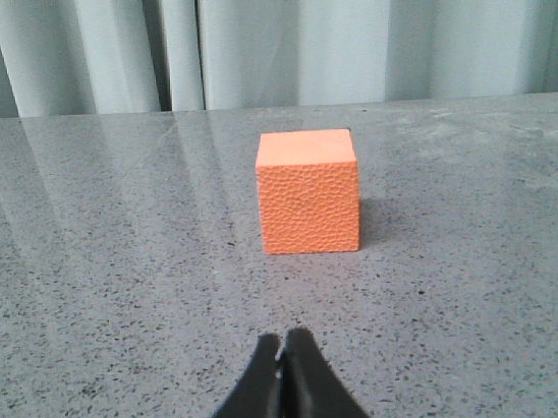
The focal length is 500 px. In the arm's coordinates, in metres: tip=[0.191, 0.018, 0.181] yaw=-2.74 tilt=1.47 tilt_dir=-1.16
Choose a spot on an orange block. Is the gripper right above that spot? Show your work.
Orange block: at (307, 203)
Spot straight below the gripper: below the image
Error right in the image ≈ 0.008 m
Error up in the image ≈ 0.182 m
Image right, in the arm's axes = (cos(yaw), sin(yaw)) = (cos(-2.74), sin(-2.74)) = (-0.920, -0.391)
Image up, in the arm's axes = (-sin(yaw), cos(yaw)) = (0.391, -0.920)
Move = error right * image right + error up * image up = 0.008 * (-0.920, -0.391) + 0.182 * (0.391, -0.920) = (0.064, -0.171) m
Goal = tip + move = (0.191, 0.018) + (0.064, -0.171) = (0.255, -0.153) m
Distance to move = sqrt(0.064^2 + (-0.171)^2) = 0.183 m
Lined up (within 0.02 m)? 0.183 >= 0.02, so no
